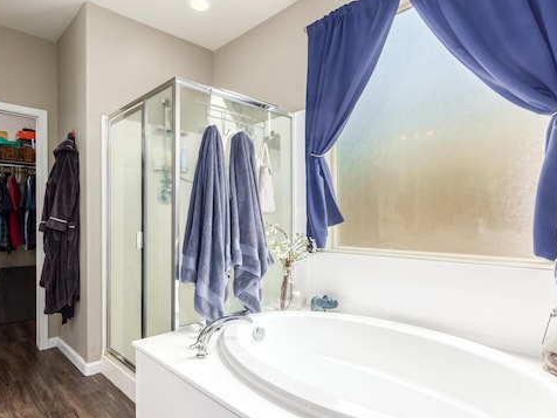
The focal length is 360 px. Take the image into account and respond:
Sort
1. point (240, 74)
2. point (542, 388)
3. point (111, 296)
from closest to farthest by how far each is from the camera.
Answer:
point (542, 388), point (111, 296), point (240, 74)

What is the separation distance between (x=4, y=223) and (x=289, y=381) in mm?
3776

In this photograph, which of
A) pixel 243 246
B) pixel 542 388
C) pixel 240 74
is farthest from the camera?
pixel 240 74

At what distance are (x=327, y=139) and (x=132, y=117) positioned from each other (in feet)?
4.23

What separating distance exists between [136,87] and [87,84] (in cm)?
38

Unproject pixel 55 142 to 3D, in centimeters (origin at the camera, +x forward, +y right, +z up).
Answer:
(297, -193, 58)

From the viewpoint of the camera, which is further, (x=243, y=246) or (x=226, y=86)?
(x=226, y=86)

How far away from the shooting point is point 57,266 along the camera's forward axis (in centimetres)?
254

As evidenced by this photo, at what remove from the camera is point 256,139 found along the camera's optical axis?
2.45 m

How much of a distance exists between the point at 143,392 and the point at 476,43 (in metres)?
2.18

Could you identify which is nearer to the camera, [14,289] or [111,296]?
[111,296]

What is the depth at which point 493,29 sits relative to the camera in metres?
1.67

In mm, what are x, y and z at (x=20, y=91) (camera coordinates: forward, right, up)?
(2793, -2108, 954)

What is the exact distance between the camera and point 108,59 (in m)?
2.61

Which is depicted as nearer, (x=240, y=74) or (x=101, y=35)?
(x=101, y=35)

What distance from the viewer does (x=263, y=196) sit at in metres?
2.38

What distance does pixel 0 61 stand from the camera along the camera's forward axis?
2715mm

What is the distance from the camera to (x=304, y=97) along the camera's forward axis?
2505 millimetres

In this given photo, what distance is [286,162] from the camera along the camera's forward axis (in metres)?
2.58

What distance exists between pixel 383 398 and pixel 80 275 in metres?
2.22

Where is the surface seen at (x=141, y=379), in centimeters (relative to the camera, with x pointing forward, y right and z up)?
(160, -64, -80)

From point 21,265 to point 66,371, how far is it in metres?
2.12

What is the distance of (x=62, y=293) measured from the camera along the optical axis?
99.4 inches
